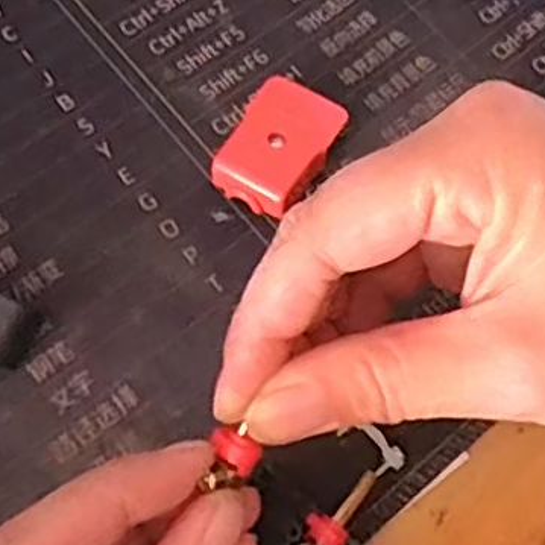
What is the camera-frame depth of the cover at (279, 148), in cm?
27.2
